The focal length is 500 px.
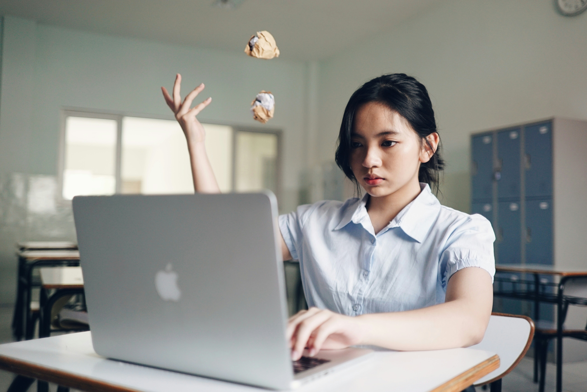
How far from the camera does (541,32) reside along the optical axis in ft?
13.5

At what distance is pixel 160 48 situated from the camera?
662 cm

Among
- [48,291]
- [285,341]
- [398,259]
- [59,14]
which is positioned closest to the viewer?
[285,341]

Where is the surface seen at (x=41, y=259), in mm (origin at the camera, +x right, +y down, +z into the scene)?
(-1632, 410, 3223)

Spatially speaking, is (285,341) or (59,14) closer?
(285,341)

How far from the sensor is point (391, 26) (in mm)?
5879

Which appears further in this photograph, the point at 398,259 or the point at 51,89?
the point at 51,89

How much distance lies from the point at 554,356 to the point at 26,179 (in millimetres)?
5703

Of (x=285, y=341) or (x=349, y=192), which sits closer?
(x=285, y=341)

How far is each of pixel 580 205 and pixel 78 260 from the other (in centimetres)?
364

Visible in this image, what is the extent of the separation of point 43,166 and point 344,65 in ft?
13.2

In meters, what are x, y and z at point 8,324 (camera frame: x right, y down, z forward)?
(-2.63, 1.19, 4.60)

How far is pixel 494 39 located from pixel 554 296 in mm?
2491

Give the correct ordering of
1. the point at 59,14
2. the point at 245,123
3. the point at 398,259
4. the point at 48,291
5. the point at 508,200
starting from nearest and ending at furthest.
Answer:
the point at 398,259 < the point at 48,291 < the point at 508,200 < the point at 59,14 < the point at 245,123

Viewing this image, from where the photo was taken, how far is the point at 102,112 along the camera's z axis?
6.36 metres

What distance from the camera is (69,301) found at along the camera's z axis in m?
3.46

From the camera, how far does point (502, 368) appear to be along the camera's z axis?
3.40 feet

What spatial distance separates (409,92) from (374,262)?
0.40 metres

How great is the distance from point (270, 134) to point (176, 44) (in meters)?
1.79

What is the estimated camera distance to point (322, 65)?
23.8 feet

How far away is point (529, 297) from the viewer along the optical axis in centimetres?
308

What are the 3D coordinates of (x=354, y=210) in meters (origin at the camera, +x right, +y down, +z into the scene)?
(0.15, 0.03, 1.21)

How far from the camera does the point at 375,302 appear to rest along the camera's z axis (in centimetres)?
108
